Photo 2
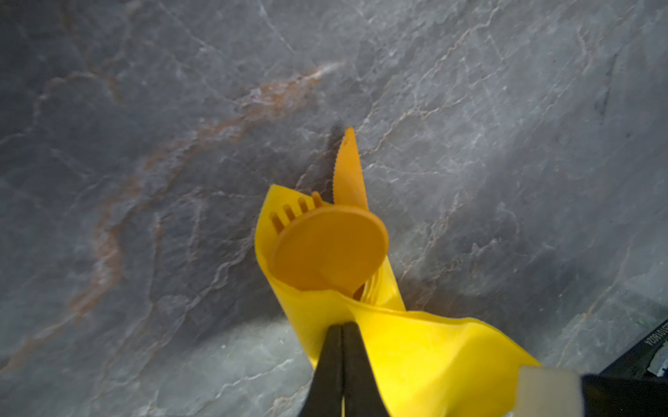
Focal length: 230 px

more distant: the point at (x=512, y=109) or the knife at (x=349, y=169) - The point at (x=512, y=109)
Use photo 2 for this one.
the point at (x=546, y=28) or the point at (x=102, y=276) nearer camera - The point at (x=102, y=276)
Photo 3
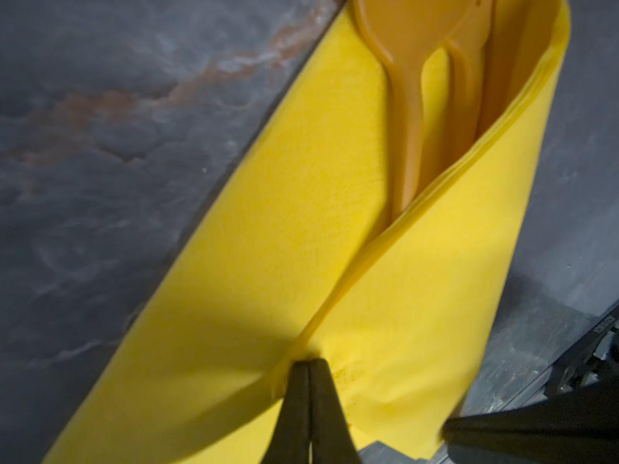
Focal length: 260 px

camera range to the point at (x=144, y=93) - 0.051 meters
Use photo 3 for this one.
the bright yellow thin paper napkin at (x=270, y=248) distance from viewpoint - 0.074 meters
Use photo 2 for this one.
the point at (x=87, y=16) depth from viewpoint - 0.064 meters
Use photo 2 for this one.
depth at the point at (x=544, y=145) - 0.128 meters
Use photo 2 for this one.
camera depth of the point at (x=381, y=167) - 0.101 meters
